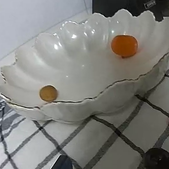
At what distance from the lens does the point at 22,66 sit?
1.132ft

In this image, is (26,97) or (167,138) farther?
(26,97)

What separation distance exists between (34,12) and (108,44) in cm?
19.1

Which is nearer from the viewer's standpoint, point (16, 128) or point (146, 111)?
point (146, 111)

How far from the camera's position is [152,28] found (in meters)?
0.31

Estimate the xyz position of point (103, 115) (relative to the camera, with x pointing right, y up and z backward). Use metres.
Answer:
(0.024, -0.040, -0.248)

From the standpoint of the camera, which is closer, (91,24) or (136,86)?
(136,86)

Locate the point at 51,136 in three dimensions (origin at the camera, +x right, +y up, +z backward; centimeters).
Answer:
(-4.6, -6.7, -24.9)

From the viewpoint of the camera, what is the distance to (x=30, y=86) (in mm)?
329

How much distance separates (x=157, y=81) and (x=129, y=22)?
6.51 inches

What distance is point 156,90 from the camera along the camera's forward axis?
0.825ft

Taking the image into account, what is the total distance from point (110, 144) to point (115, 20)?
264 millimetres

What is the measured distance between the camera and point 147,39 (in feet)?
1.05

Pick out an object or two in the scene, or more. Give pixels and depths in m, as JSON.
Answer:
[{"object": "dark plum", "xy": [158, 160], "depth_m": 0.150}]

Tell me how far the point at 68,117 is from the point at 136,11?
0.27 metres

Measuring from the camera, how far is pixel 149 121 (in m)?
0.21

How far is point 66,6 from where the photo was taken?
1.528ft

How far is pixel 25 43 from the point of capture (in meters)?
0.43
